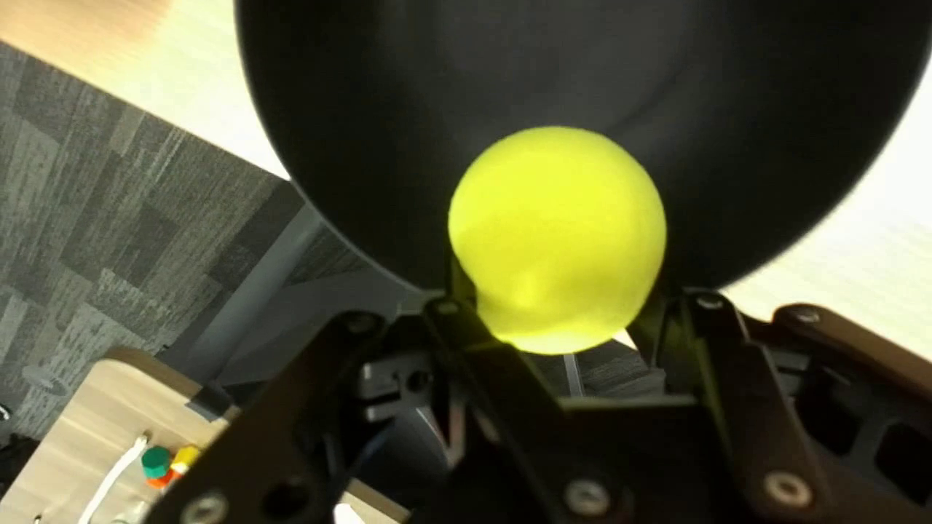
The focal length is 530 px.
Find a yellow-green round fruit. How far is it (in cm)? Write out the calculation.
Position in the image: (558, 219)
Opposite edges: (519, 132), (604, 342)
Size in the image = √((604 − 519)² + (342 − 132)²) = 227 px
Real size ≈ 6.2 cm
Depth = focal length × real size / size in the image = 530 × 6.2 / 227 = 14.5 cm
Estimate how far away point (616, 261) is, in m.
0.136
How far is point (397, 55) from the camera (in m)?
0.196
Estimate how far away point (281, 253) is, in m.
1.131
